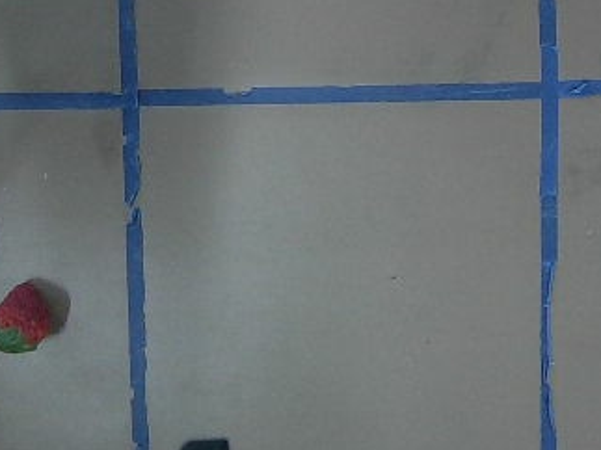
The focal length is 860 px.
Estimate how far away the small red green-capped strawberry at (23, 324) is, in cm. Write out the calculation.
Physical size ~ 3.0 cm
Endpoints: (2, 303), (40, 341)
Apparent size = sqrt((40 - 2)**2 + (341 - 303)**2) = 54 px
Distance from the camera = focal length * physical size / apparent size = 860 * 3.0 / 54 = 47.8 cm
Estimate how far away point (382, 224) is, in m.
0.509
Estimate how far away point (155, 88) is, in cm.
50.1
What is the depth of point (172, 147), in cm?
50.3
